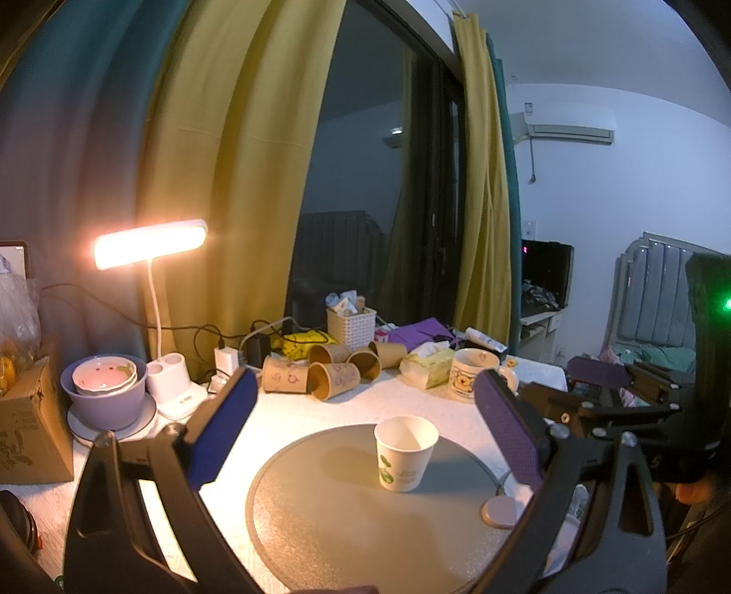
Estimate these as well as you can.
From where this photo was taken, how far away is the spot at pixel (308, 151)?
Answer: Around 51.6cm.
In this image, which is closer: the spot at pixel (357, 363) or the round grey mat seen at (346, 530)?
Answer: The round grey mat seen at (346, 530).
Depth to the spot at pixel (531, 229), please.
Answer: Around 182.1cm.
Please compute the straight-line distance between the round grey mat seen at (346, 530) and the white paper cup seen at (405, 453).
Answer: Around 11.1cm.
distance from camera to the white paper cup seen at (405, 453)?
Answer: Around 25.7cm.
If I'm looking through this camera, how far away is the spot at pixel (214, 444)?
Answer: Around 7.6cm.
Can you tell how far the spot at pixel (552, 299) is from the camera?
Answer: Around 154.5cm.
